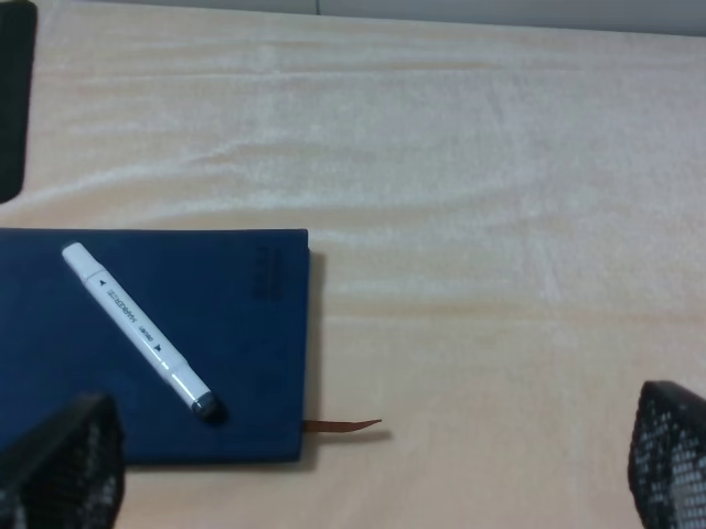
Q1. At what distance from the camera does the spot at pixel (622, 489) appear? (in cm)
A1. 36 cm

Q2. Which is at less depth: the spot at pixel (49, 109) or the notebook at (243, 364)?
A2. The notebook at (243, 364)

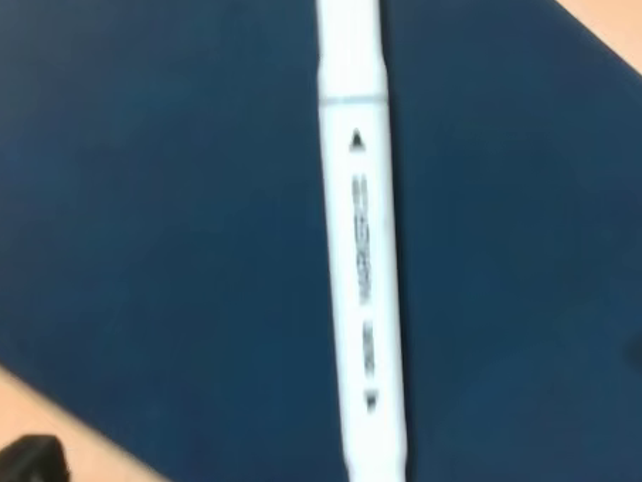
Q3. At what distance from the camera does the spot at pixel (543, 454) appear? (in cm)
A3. 21 cm

